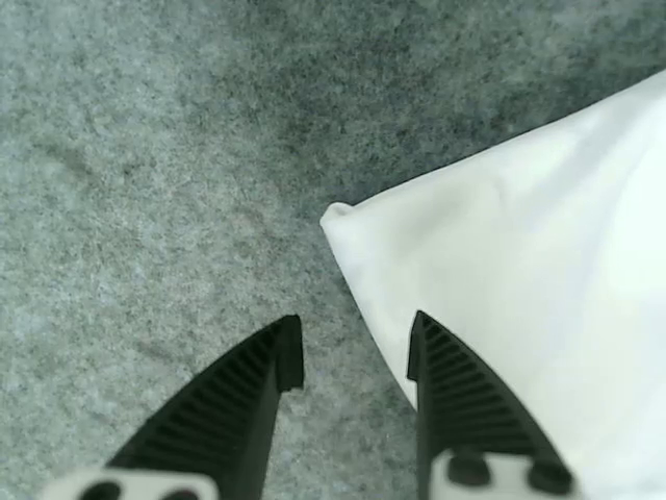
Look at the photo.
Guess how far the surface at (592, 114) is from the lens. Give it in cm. 14.6cm.
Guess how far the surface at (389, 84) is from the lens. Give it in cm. 14.5cm.
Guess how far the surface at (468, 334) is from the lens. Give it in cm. 17.1cm.
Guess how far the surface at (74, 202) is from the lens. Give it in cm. 15.7cm.
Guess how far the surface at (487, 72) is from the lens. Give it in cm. 14.4cm.
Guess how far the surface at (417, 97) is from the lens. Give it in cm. 14.6cm.
